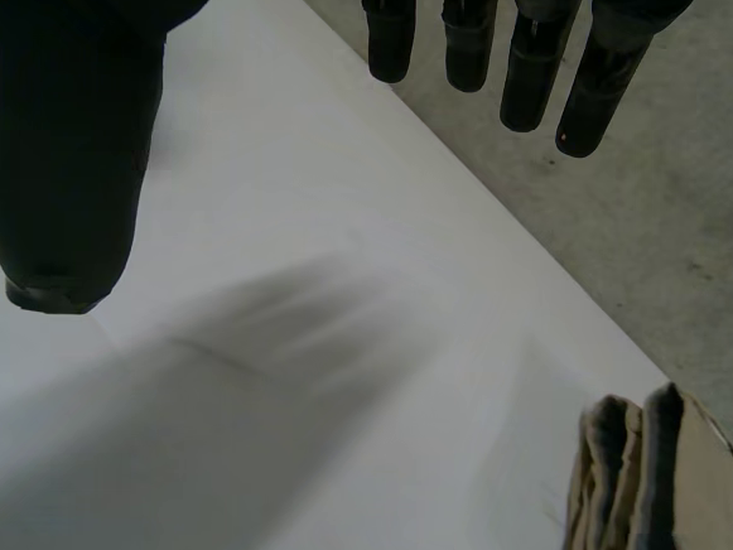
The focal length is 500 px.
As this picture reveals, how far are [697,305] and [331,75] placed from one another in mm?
492

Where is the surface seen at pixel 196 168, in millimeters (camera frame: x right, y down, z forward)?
(-102, -64, 296)

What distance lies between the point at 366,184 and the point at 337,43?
0.343m

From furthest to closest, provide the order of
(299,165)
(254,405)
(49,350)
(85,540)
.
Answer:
(299,165), (254,405), (49,350), (85,540)

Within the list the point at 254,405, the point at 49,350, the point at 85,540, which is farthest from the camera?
the point at 254,405

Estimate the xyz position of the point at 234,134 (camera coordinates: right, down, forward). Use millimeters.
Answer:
(-92, -98, 346)

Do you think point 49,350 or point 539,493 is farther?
point 539,493

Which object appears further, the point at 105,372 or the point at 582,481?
the point at 582,481

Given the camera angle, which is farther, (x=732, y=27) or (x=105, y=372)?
(x=732, y=27)

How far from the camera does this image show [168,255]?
0.239 m

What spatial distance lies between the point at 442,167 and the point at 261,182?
1.016 feet

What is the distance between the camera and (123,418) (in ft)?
0.579

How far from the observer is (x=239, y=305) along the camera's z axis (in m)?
0.245

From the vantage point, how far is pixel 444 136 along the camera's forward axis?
2.191 ft

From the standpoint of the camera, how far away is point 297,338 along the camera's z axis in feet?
0.834

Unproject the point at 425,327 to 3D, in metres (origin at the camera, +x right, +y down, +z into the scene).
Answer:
(0.040, 0.035, 0.332)

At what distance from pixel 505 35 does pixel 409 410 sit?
0.512m

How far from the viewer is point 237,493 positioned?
18.4 cm

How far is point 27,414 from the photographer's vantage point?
0.523ft

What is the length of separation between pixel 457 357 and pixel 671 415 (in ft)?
0.452

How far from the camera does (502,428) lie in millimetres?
310

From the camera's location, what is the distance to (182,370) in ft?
0.666

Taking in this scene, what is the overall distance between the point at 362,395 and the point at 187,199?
0.142m
